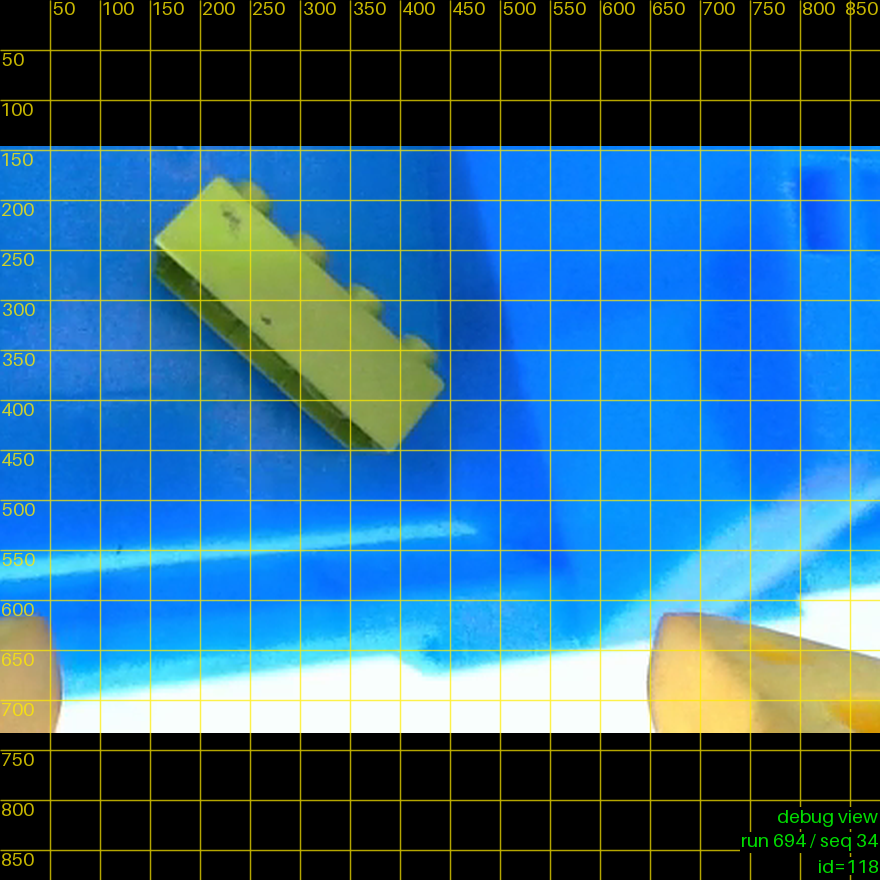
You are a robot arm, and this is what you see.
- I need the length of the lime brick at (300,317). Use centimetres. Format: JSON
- {"answer_cm": 6.4}
